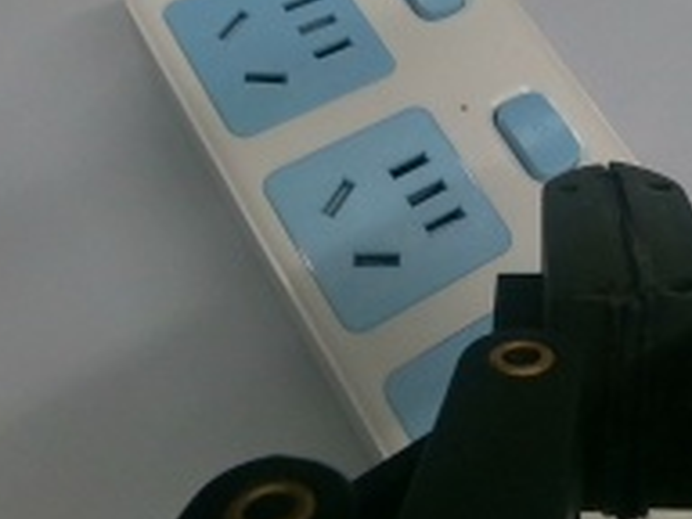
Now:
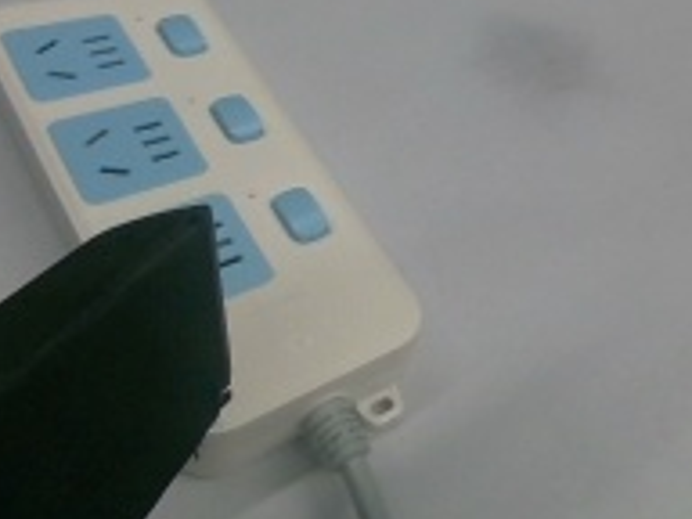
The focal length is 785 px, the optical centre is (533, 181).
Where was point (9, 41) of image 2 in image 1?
[177, 20]
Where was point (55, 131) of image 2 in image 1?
[275, 190]
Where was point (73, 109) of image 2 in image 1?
[294, 145]
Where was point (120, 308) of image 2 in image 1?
on the gripper
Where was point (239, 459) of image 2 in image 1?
out of view
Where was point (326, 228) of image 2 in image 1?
out of view
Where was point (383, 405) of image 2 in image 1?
out of view
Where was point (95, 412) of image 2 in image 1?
on the gripper
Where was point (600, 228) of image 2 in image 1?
out of view
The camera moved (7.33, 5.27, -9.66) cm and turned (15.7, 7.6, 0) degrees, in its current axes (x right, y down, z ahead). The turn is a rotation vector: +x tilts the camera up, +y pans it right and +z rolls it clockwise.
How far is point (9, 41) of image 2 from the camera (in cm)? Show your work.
In image 1: (177, 20)
Lens distortion: too large to triangulate
Estimated depth ≈ 23.9 cm
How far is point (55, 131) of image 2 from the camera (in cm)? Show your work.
In image 1: (275, 190)
Lens distortion: small
With the camera's turn undone = (275, 190) rotated by (-15.7, -7.6, 0) degrees = (139, 419)
Shift in y = 419 - 131 = 288 px
Pixels from centre = 419 - 181 = 238 px
Depth = (focal length · move down - pixels from centre · move ahead) / shift = (785 · 5.27 - 238 · (-9.66)) / 288 = (4136.95 - (-2299.08)) / 288 = 6436.03 / 288 = 22.3 cm
